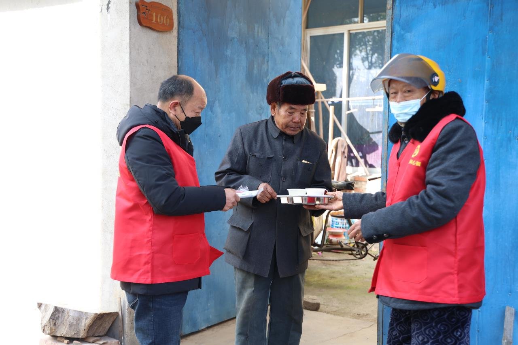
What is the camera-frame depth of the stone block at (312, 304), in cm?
532.0
